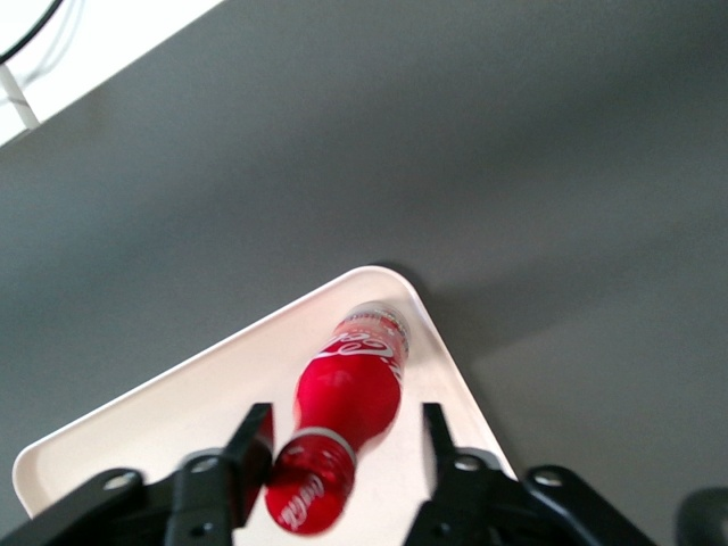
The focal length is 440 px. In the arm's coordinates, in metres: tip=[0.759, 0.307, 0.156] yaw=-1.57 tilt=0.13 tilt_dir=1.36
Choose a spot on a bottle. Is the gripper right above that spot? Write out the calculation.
Bottle: at (347, 396)
Spot straight below the gripper: (341, 424)
Gap right in the picture ≈ 0.000 m
Gap up in the picture ≈ 0.005 m
Picture right, in the arm's axes = (cos(yaw), sin(yaw)) = (cos(-1.57), sin(-1.57)) = (0.001, -1.000)
Picture up, in the arm's axes = (-sin(yaw), cos(yaw)) = (1.000, 0.001)
Move = gap right · picture right + gap up · picture up = 0.000 · (0.001, -1.000) + 0.005 · (1.000, 0.001) = (0.005, 0.000) m
Target = tip + move = (0.759, 0.307) + (0.005, 0.000) = (0.764, 0.307) m
Length of the move = √(0.005² + 0.000²) = 0.005 m
Lined up (within 0.02 m)? 0.005 < 0.02, so yes
